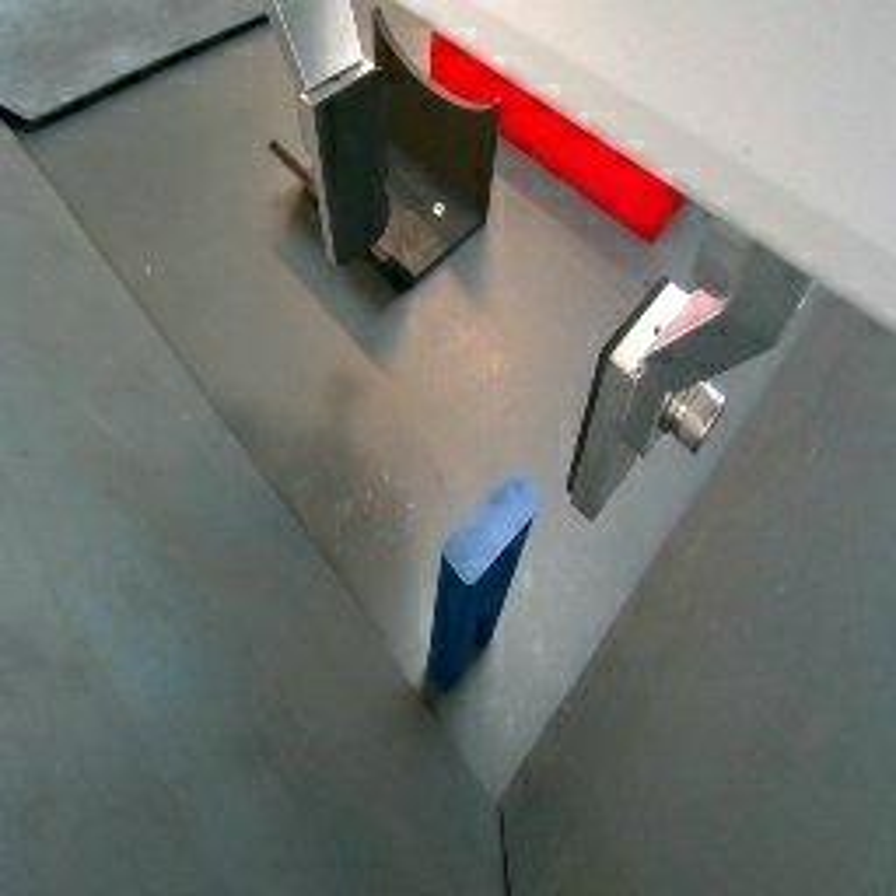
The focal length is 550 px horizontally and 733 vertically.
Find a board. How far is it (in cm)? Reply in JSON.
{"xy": [561, 145], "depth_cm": 43.0}
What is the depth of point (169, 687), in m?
0.180
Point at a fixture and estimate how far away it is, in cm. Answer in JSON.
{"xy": [407, 187], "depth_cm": 41.6}
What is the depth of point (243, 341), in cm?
35.1
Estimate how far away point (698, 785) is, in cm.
19.4
